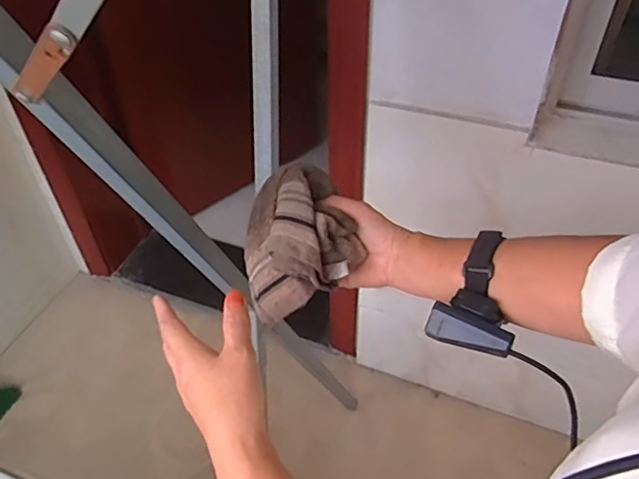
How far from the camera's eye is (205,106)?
1.822 metres

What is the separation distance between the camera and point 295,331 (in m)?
1.650

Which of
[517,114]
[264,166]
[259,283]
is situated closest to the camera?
[259,283]

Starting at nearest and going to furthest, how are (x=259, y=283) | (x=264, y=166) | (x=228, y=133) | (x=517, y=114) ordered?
(x=259, y=283), (x=264, y=166), (x=517, y=114), (x=228, y=133)

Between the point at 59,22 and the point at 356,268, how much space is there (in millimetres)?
392

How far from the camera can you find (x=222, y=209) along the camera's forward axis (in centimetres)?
209.9

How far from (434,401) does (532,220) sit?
0.682m

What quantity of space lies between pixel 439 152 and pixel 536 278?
2.214 ft

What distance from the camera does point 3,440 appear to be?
5.014 feet

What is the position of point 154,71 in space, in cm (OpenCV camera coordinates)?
(-52.4, -53.1, 170.9)

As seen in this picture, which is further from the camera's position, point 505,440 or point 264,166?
point 505,440

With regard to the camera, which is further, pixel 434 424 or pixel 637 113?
pixel 434 424

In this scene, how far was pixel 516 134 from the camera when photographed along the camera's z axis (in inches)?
38.65

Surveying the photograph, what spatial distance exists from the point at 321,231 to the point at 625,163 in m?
0.672

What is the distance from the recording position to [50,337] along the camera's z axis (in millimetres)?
1720

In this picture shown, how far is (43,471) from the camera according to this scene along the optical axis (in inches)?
60.44

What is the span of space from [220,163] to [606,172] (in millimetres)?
1399

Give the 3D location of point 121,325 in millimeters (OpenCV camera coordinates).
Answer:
(-667, 290, 1809)

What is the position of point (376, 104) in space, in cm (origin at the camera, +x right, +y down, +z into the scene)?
(11.0, -26.2, 105.8)

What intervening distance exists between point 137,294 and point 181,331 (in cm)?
151.9

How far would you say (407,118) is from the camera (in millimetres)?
1054

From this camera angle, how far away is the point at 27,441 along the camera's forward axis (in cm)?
156.3

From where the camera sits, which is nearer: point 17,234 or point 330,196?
point 330,196
